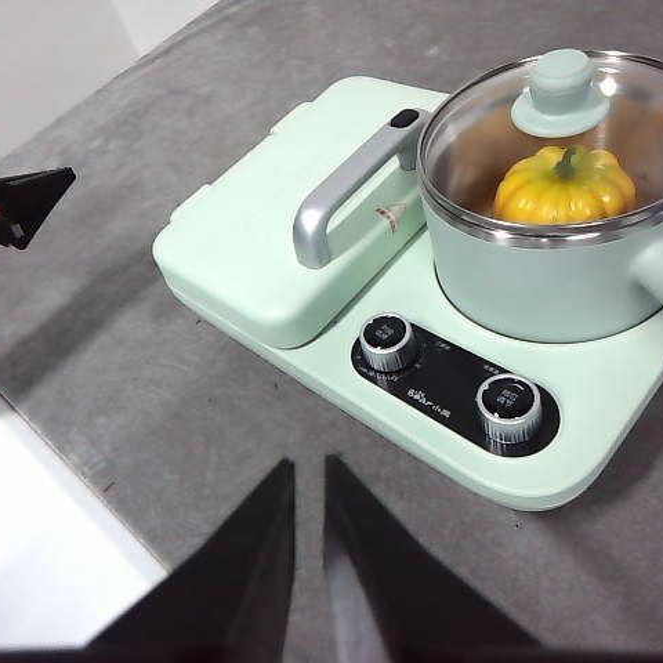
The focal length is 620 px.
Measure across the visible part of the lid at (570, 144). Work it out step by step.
Real span: about 9.8 cm
Edges: (570, 50), (570, 242)
Span in the image = 242 - 50 = 192 px
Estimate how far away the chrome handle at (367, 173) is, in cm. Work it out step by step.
Real span: about 13.2 cm
Edges: (296, 253), (424, 112)
Span in the image = sqrt((424 - 296)^2 + (253 - 112)^2) = 190 px
Depth = focal length * real span / span in the image = 620 * 13.2 / 190 = 43.1 cm
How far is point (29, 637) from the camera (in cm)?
40.3
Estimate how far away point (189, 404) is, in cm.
49.0
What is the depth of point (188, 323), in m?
0.547
